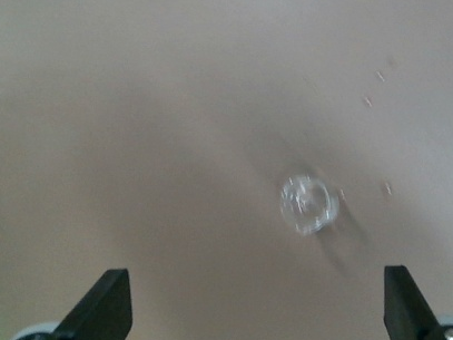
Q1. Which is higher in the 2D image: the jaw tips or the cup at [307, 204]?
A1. The cup at [307, 204].

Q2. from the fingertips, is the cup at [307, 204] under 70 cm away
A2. Yes.

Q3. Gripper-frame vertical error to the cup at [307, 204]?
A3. Down by 7.2 cm.

